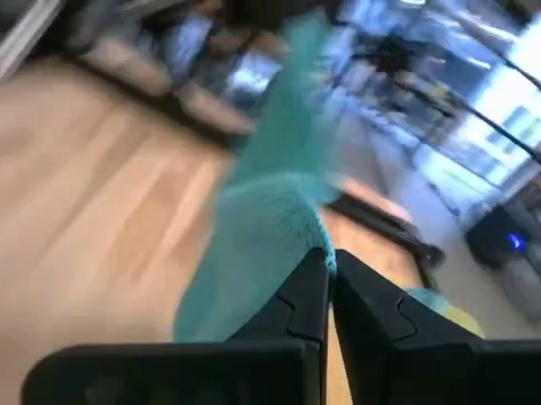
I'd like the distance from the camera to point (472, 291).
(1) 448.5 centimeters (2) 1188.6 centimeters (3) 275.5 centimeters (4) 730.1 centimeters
3

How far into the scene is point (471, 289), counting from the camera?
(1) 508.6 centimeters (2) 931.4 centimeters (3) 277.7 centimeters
3

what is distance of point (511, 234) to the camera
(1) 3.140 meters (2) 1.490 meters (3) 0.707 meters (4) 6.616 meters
1

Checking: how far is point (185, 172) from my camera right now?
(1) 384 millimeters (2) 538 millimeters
2

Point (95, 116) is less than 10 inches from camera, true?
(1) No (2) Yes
1

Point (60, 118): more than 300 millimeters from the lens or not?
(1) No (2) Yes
2

